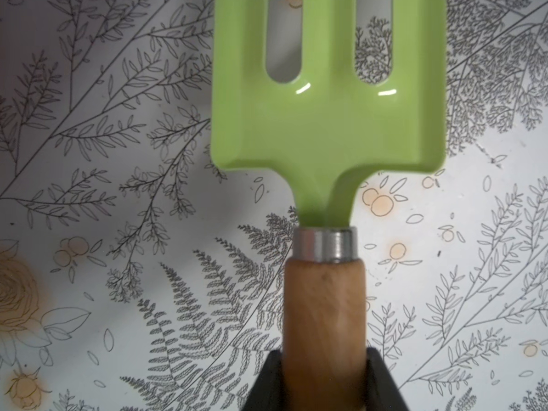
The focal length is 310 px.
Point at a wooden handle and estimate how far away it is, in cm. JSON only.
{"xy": [324, 289], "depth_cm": 7.6}
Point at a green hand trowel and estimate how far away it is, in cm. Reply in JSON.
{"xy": [324, 128], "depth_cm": 8.6}
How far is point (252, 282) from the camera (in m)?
0.16
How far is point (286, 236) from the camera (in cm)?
15.4
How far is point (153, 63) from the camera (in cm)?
13.5
